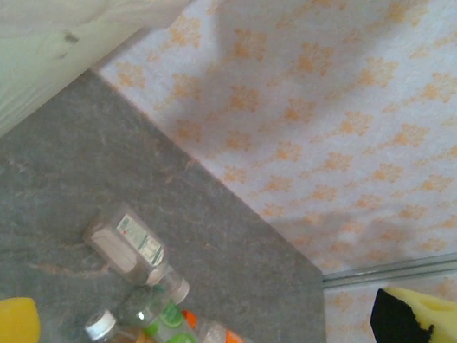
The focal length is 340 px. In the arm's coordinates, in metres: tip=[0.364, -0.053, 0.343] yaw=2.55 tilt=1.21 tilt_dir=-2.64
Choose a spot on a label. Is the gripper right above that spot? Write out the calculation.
Label: pixel (131, 230)
Spot straight below the gripper: left of the image
Offset right in the image ≈ 0.171 m
Offset up in the image ≈ 0.144 m
Image right, in the arm's axes = (cos(yaw), sin(yaw)) = (cos(2.55), sin(2.55)) = (-0.830, 0.558)
Image up, in the arm's axes = (-sin(yaw), cos(yaw)) = (-0.558, -0.830)
Move = offset right · image right + offset up · image up = 0.171 · (-0.830, 0.558) + 0.144 · (-0.558, -0.830) = (-0.222, -0.024) m
Target = tip + move = (0.364, -0.053) + (-0.222, -0.024) = (0.142, -0.077) m
Length of the move = √((-0.222)² + (-0.024)²) = 0.223 m
Lined up (within 0.02 m)? 0.223 ≥ 0.02, so no
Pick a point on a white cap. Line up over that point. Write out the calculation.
White cap: pixel (100, 324)
Spot straight below the gripper: left of the image
Offset right in the image ≈ 0.157 m
Offset up in the image ≈ 0.034 m
Image right, in the arm's axes = (cos(yaw), sin(yaw)) = (cos(2.55), sin(2.55)) = (-0.830, 0.558)
Image up, in the arm's axes = (-sin(yaw), cos(yaw)) = (-0.558, -0.830)
Move = offset right · image right + offset up · image up = 0.157 · (-0.830, 0.558) + 0.034 · (-0.558, -0.830) = (-0.149, 0.059) m
Target = tip + move = (0.364, -0.053) + (-0.149, 0.059) = (0.215, 0.006) m
Length of the move = √((-0.149)² + 0.059²) = 0.160 m
Lined up before the move (within 0.02 m)? 0.160 ≥ 0.02, so no
